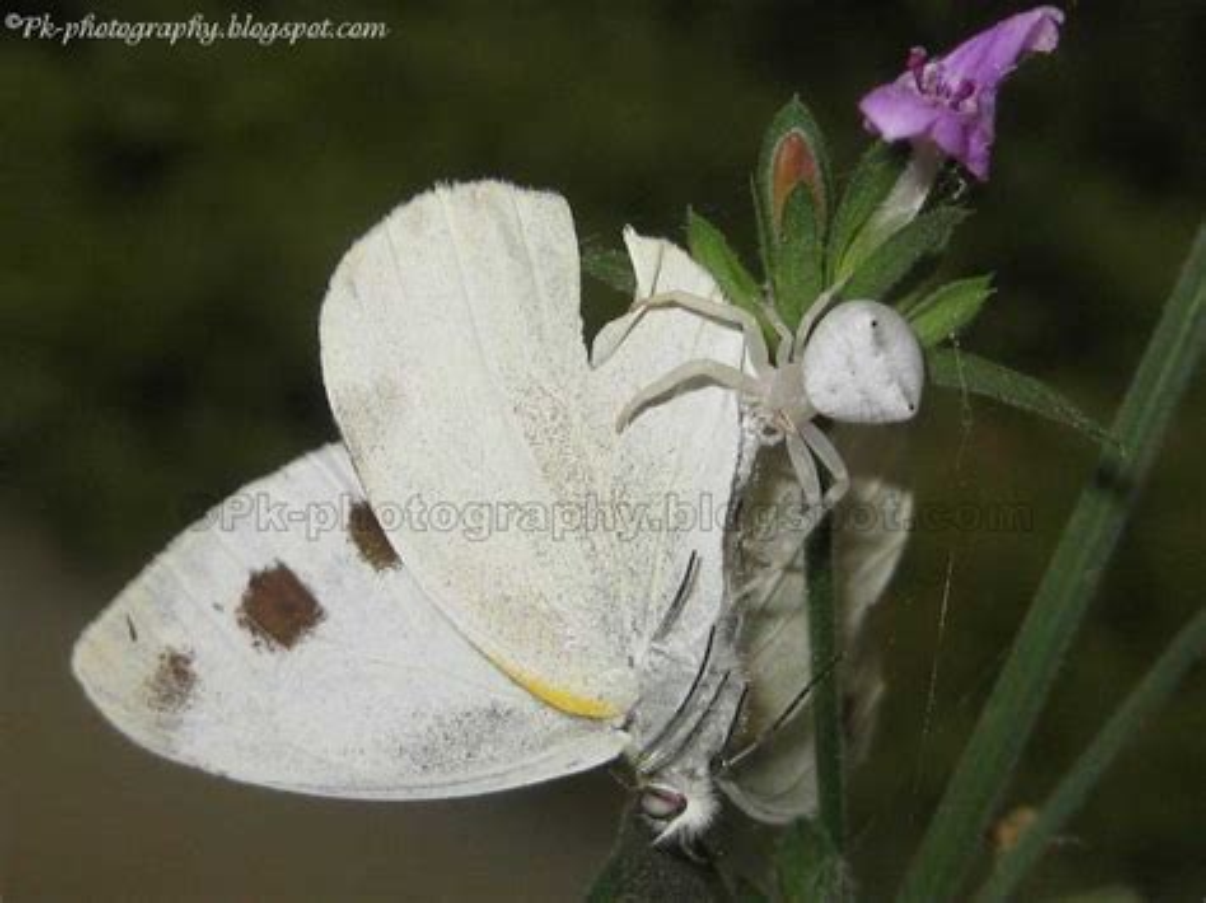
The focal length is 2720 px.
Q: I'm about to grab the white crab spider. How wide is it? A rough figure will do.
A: 1 centimetre
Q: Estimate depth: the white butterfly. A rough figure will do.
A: 14 centimetres
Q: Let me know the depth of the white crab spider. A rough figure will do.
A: 13 centimetres
